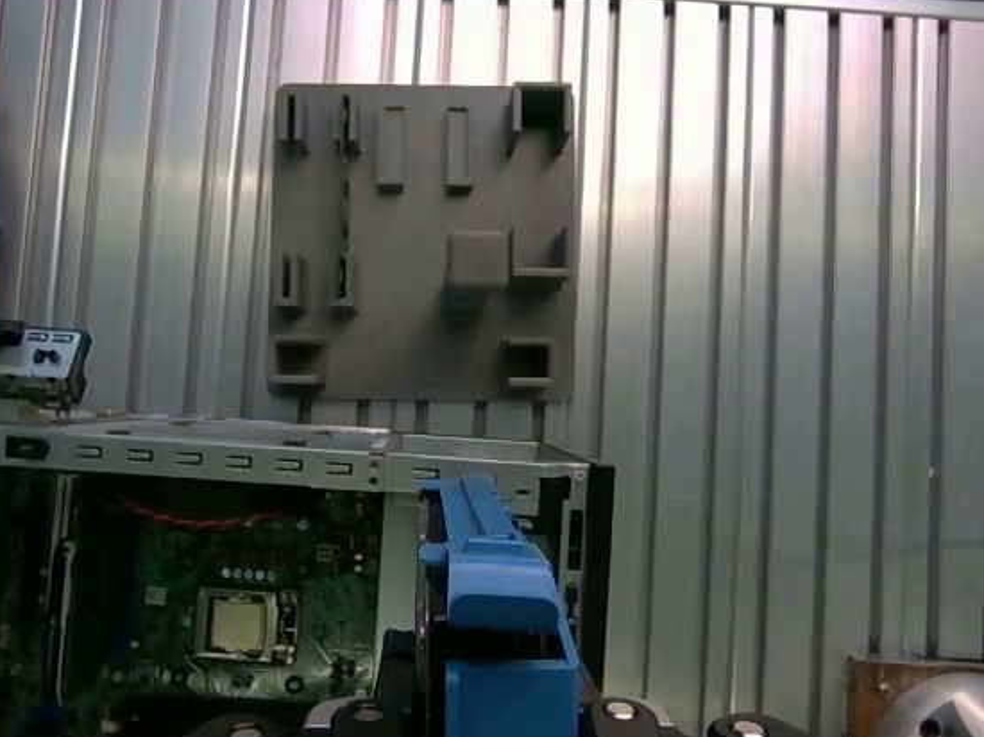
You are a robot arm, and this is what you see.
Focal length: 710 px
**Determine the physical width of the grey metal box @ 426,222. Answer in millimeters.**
Somewhere near 202 millimeters.

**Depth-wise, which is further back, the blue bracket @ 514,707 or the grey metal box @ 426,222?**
The grey metal box is farther.

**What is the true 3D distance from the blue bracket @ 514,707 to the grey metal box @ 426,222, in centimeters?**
I get 40.3 centimeters.

